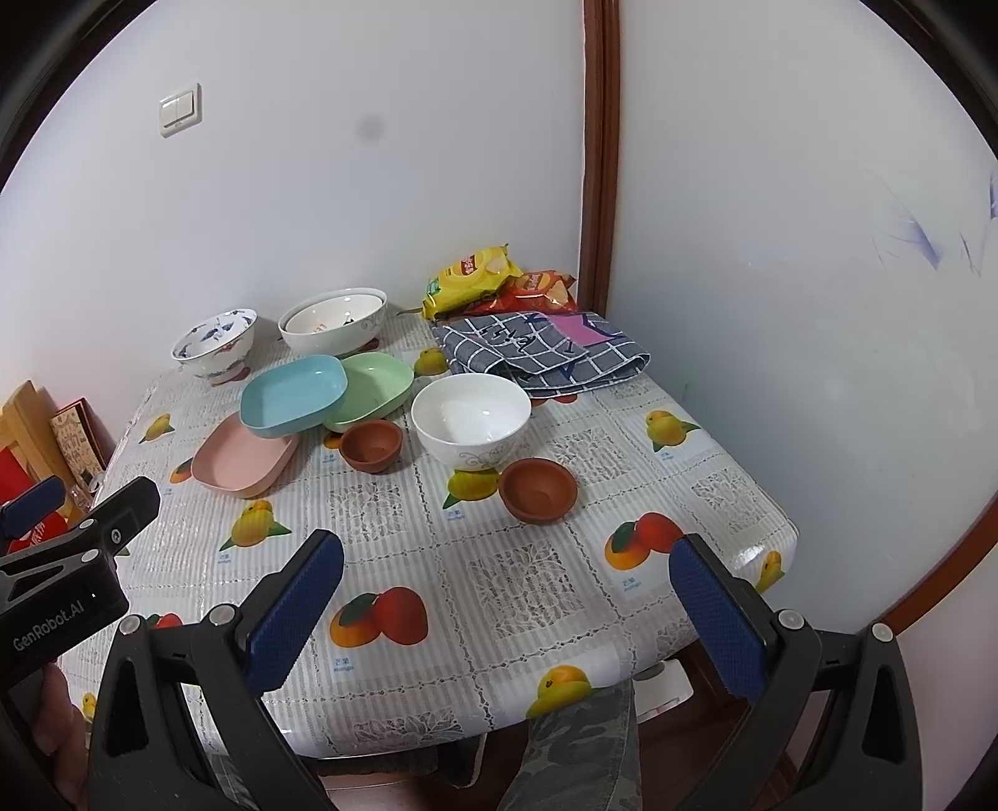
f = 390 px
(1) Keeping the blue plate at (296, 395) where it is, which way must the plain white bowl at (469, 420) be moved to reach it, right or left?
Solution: left
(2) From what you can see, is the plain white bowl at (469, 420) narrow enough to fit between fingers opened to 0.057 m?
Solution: no
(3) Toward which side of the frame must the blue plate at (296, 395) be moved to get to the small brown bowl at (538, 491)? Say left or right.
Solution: right
